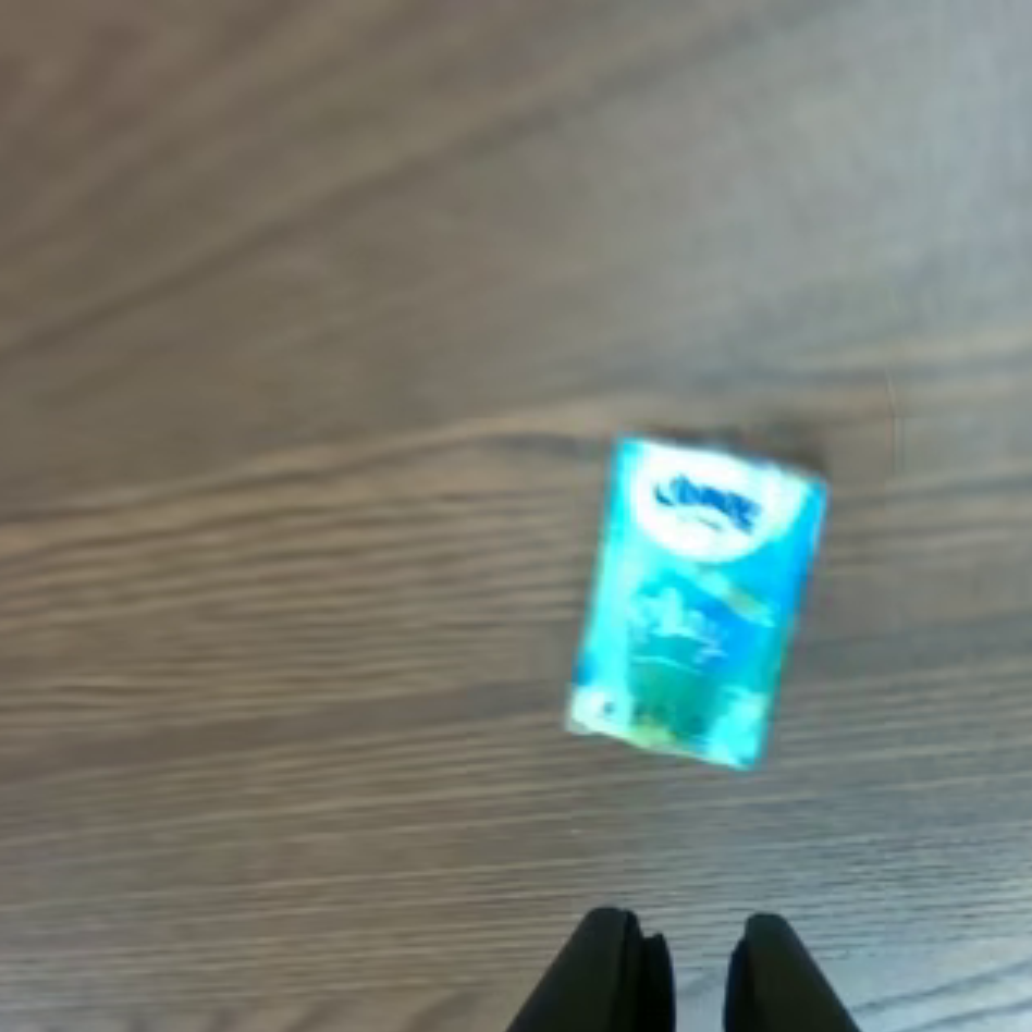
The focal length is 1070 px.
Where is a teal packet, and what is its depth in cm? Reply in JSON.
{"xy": [716, 511], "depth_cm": 25.1}
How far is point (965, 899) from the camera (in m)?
0.286
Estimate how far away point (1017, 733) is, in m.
0.276
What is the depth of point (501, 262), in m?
0.275
